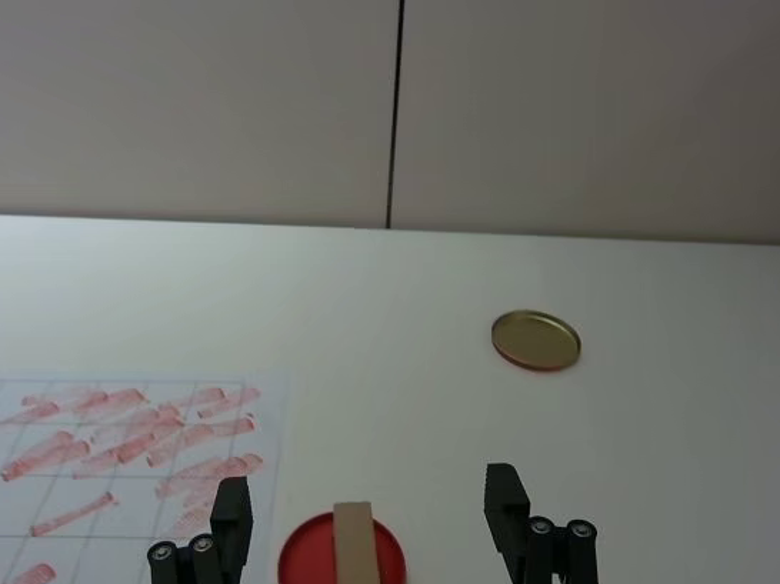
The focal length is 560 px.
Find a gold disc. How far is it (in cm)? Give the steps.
Position in the image: (536, 341)
Opposite edges: (491, 333), (580, 348)
Span in the image = √((580 − 491)² + (348 − 333)²) = 90 px
Actual span ≈ 6.6 cm
Distance = focal length × actual span ÷ span in the image = 560 × 6.6 ÷ 90 = 41.1 cm
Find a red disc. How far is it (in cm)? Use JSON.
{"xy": [307, 553], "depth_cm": 29.2}
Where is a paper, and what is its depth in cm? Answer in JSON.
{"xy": [42, 486], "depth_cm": 32.2}
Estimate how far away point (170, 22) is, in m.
0.426
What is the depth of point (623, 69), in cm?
43.9
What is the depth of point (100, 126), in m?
0.481
